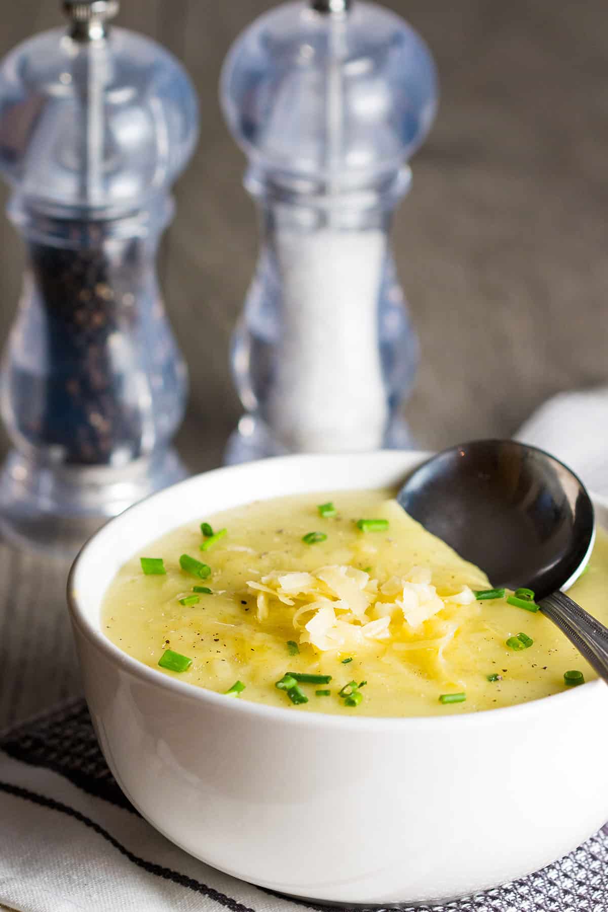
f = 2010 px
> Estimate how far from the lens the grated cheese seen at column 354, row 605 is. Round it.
about 46cm
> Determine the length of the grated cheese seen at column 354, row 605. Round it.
about 5cm
